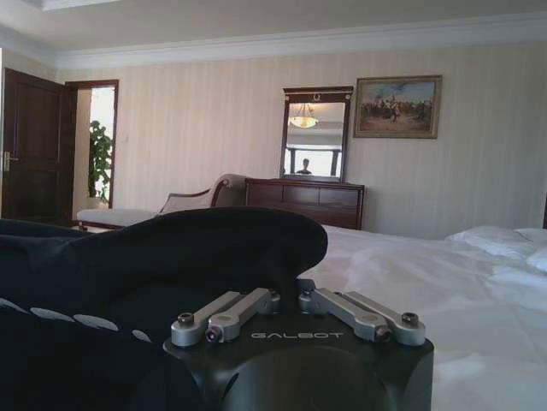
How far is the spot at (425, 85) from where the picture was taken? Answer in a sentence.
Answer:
The spot at (425, 85) has a depth from the camera of 325.8 centimetres.
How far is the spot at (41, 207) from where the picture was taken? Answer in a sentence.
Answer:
The spot at (41, 207) has a depth from the camera of 450.9 centimetres.
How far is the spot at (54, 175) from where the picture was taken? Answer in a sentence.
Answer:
The spot at (54, 175) has a depth from the camera of 463.2 centimetres.
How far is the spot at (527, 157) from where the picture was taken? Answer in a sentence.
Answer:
The spot at (527, 157) has a depth from the camera of 301.1 centimetres.
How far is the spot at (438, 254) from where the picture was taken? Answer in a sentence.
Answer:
The spot at (438, 254) has a depth from the camera of 89.0 centimetres.
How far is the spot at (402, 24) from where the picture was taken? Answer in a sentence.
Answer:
The spot at (402, 24) has a depth from the camera of 331.7 centimetres.
